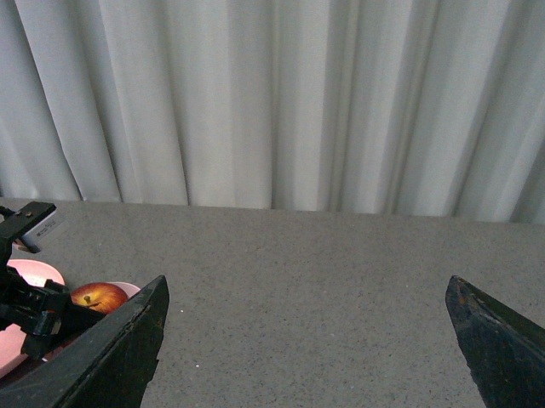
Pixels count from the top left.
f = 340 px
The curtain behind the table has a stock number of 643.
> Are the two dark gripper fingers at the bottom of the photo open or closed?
The gripper fingers are open, spread wide apart.
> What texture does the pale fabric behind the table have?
It hangs in soft vertical folds.
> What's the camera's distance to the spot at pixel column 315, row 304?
0.479 meters.
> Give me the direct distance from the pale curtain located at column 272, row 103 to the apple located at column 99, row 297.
0.427 meters.
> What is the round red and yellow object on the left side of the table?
It is an apple.
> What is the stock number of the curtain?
Stock number 643
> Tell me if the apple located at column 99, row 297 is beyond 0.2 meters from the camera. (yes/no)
Yes.
